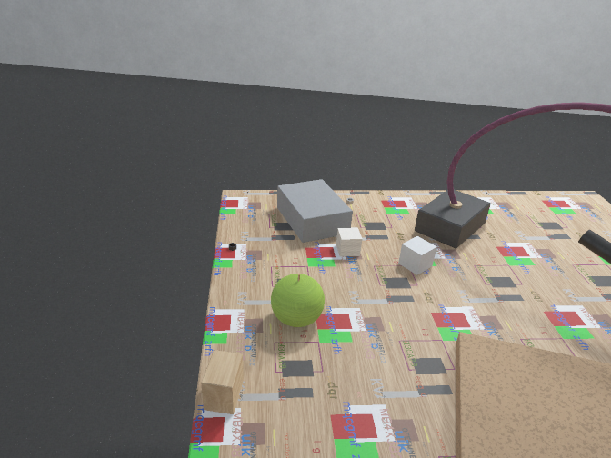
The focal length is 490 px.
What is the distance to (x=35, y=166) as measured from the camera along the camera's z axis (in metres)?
2.342

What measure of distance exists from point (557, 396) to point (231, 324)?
1.284ft

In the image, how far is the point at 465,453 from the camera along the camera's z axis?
0.481 metres

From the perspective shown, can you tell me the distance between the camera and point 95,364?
1328 mm

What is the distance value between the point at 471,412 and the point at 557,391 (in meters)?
0.110

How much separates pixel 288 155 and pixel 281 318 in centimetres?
203.5

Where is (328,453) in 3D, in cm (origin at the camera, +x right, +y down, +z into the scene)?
(2.3, 22.8, 49.6)

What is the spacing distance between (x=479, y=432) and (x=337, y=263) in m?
0.336

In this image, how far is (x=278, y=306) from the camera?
2.025 feet

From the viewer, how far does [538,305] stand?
0.713 m

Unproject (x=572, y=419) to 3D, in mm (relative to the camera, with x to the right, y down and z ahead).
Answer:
(279, 199, 523)

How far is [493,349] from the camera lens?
602 mm

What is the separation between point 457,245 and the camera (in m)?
0.824

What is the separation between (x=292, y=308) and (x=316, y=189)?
12.80 inches

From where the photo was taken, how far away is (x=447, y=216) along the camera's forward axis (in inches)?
32.53

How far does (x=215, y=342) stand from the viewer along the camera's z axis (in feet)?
2.019

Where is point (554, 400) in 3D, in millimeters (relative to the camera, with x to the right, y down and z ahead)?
(270, 187, 542)

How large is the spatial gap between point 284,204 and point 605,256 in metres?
0.487
